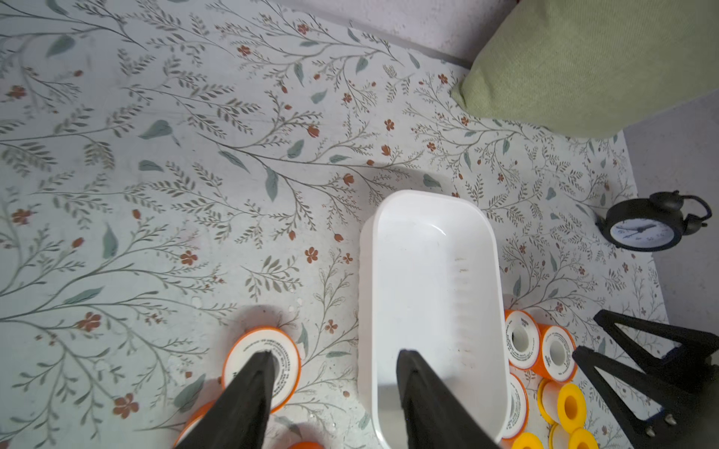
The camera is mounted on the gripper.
- How far would my fingertips travel in a straight line to get to the roll near (520, 324)? Measure in inches. Use a full sentence.
- The roll near (520, 324) sits 13.8 inches from the gripper's fingertips.
